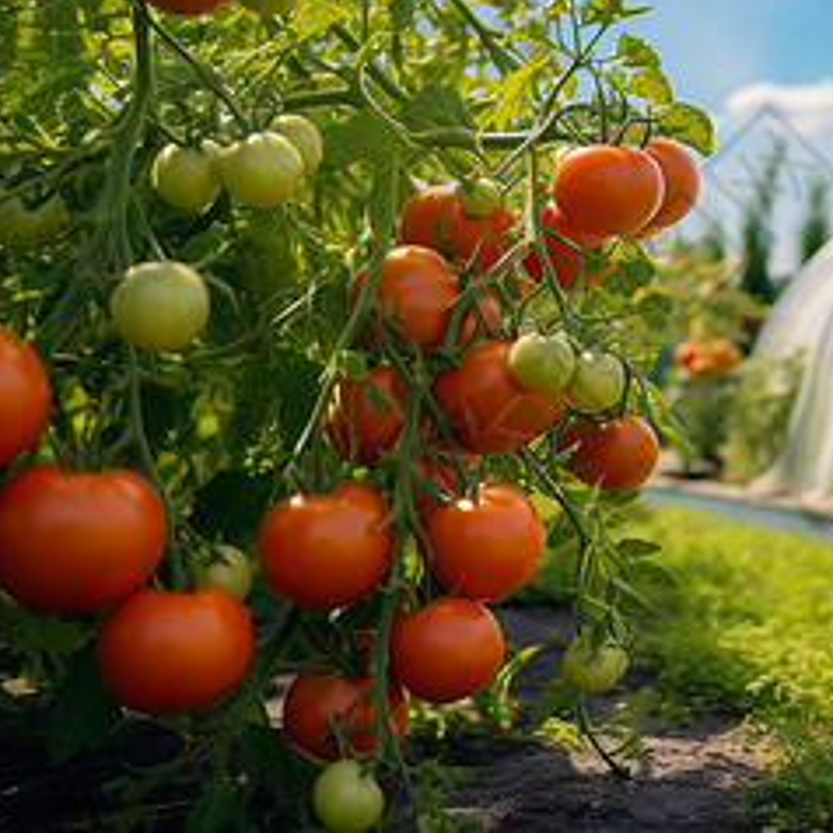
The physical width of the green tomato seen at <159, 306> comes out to 4.0 centimeters.
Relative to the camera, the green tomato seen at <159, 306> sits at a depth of 61.7 centimeters.
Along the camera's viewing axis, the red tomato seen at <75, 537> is 62.1 centimeters out.
